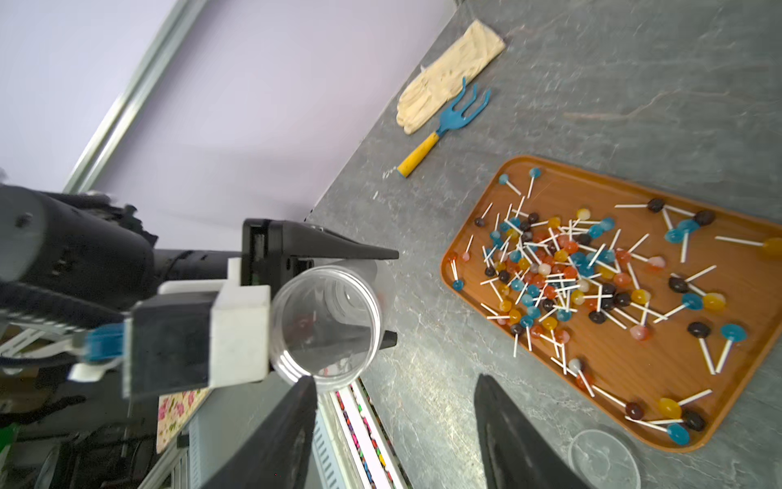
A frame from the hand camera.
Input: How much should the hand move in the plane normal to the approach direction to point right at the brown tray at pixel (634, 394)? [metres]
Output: Go 0.238 metres to the right and 0.163 metres down.
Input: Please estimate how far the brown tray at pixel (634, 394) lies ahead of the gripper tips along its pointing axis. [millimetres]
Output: Around 118 millimetres to go.
